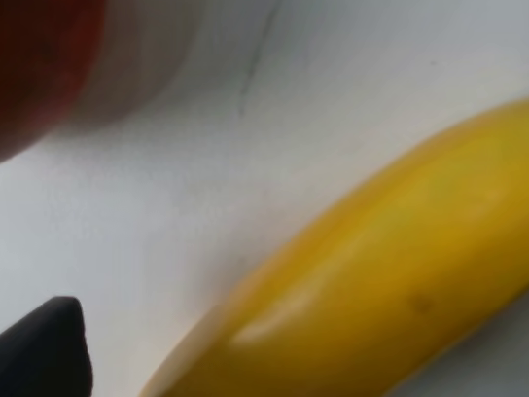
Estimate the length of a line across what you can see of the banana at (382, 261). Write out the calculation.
True span ≈ 3.4 cm
Opposite edges: (339, 204), (447, 347)
Span in the image = √((447 - 339)² + (347 - 204)²) = 179 px
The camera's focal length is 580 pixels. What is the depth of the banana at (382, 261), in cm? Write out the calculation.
Distance = focal length × true span / span in the image = 580 × 3.4 / 179 = 11.0 cm
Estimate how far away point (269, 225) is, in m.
0.147
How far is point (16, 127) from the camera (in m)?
0.109
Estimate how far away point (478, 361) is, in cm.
14.5
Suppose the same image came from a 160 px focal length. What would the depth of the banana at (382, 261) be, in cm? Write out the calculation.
Distance = focal length × true span / span in the image = 160 × 3.4 / 179 = 3.0 cm
